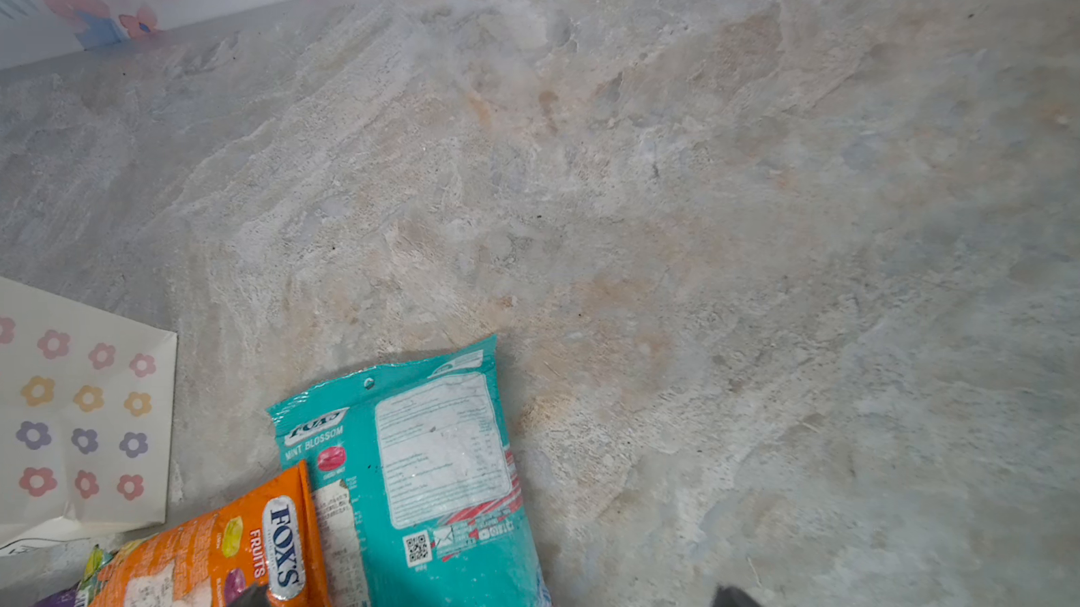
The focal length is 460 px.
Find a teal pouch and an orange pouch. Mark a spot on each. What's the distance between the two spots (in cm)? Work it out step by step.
Teal pouch: pixel (398, 435), depth ≈ 22.6 cm
Orange pouch: pixel (170, 578), depth ≈ 22.1 cm
Offset across the image ≈ 12.6 cm
Depth offset = 22.6 − 22.1 = 0.5 cm
Straight-line distance = √(offset across the image² + depth offset²) = √(12.6² + 0.5²) = 12.6 cm
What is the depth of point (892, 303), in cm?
21.6
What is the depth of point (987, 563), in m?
0.184
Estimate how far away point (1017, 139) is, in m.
0.225
